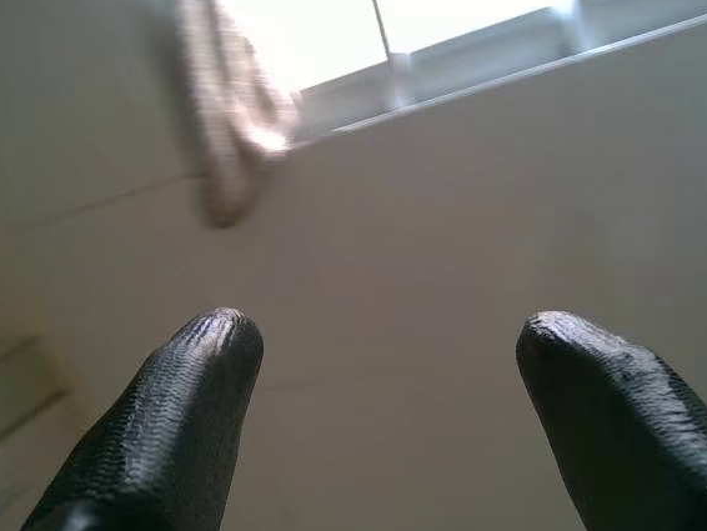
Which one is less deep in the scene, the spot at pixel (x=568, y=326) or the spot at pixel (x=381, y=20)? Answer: spot at pixel (x=568, y=326)
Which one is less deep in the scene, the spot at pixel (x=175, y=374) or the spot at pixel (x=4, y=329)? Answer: spot at pixel (x=175, y=374)
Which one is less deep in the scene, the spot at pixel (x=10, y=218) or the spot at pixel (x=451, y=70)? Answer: spot at pixel (x=451, y=70)
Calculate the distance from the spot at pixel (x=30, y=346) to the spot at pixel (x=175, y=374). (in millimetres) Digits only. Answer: 779
